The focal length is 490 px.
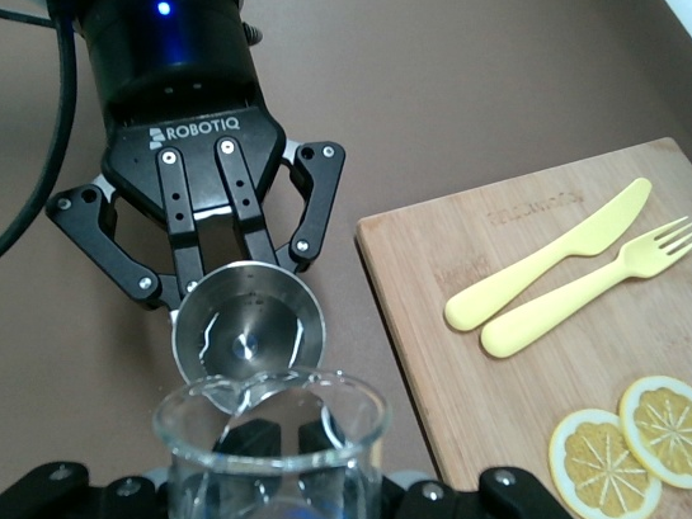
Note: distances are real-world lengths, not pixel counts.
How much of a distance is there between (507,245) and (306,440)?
22.2 cm

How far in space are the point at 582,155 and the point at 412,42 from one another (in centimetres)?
16.6

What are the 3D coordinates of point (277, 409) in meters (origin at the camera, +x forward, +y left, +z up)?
(0.147, 0.021, -0.045)

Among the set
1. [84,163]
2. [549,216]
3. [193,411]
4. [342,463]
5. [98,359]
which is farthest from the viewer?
[84,163]

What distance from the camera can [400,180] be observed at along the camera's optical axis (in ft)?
1.179

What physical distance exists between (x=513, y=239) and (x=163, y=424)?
0.847 ft

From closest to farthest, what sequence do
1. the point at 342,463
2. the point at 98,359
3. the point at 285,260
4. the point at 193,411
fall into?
1. the point at 342,463
2. the point at 193,411
3. the point at 285,260
4. the point at 98,359

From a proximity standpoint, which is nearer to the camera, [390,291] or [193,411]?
[193,411]

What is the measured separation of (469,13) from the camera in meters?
0.433

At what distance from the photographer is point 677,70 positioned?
0.411 metres

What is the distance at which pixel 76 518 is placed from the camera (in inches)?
3.80

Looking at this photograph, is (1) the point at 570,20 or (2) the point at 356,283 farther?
(1) the point at 570,20

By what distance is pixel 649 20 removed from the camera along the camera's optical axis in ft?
1.426

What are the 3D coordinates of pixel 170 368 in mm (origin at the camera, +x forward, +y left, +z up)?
(299, 109, -68)

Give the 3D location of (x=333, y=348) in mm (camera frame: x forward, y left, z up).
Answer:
(307, 8, -56)

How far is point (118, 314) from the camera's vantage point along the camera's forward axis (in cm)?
31.2

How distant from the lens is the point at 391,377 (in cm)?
30.1

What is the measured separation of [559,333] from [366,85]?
236mm

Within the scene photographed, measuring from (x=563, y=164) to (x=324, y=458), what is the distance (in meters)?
0.326

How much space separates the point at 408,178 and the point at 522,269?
0.347 feet

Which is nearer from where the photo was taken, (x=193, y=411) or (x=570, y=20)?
(x=193, y=411)

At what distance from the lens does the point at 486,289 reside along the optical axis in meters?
0.300

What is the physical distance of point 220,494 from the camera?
0.105 meters
